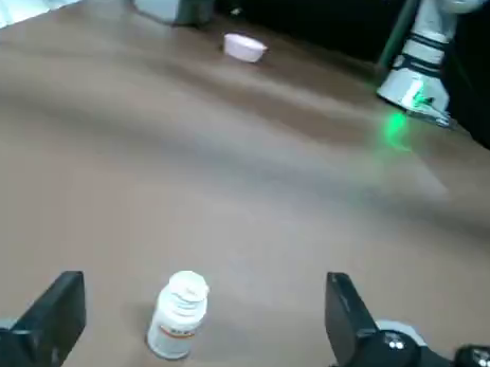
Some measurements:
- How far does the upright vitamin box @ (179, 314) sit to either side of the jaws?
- 2.7 centimetres to the left, roughly.
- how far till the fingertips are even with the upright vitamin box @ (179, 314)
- 10.2 centimetres.
